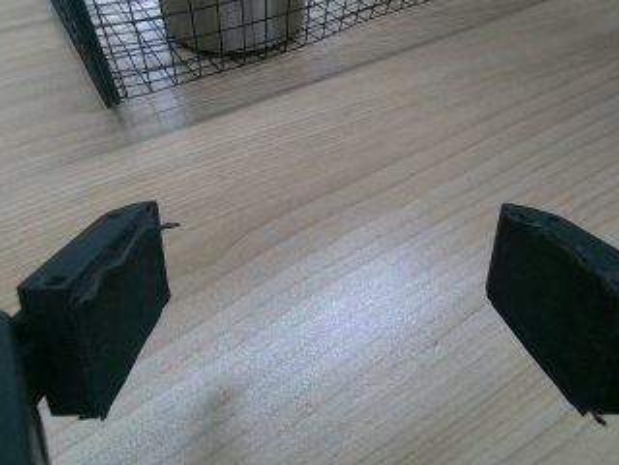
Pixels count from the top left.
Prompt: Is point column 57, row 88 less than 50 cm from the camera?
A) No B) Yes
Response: B

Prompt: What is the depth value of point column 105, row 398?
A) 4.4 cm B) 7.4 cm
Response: B

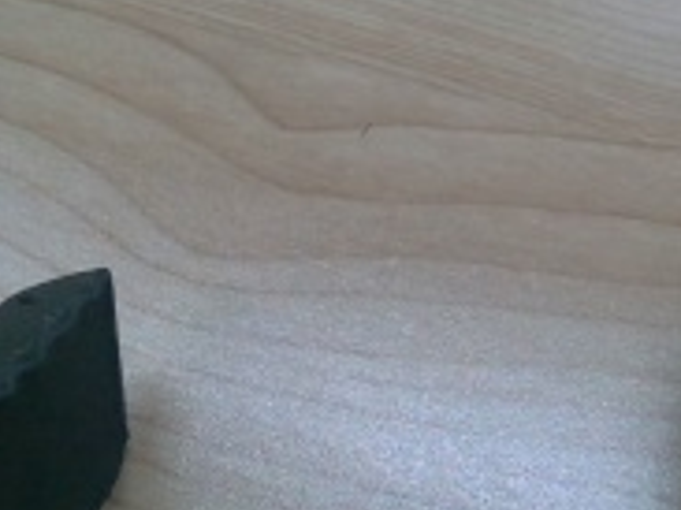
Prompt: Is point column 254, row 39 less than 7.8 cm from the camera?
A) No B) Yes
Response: A

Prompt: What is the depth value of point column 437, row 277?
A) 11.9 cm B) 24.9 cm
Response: A

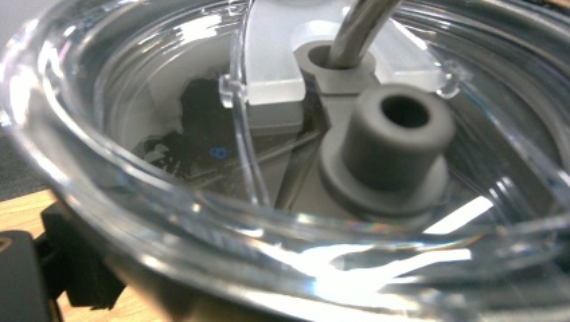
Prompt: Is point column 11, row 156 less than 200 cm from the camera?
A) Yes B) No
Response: A

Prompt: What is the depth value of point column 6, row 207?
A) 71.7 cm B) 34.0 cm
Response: B

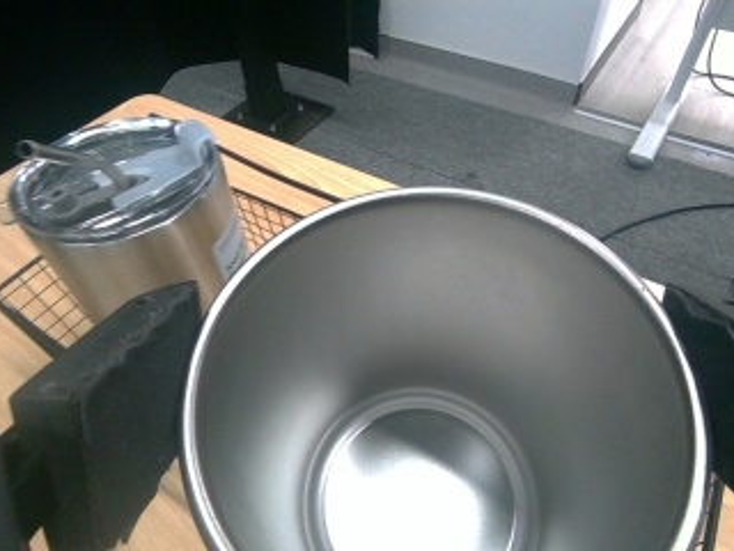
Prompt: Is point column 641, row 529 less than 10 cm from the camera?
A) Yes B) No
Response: A

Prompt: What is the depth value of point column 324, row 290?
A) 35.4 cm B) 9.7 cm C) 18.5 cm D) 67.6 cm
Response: B

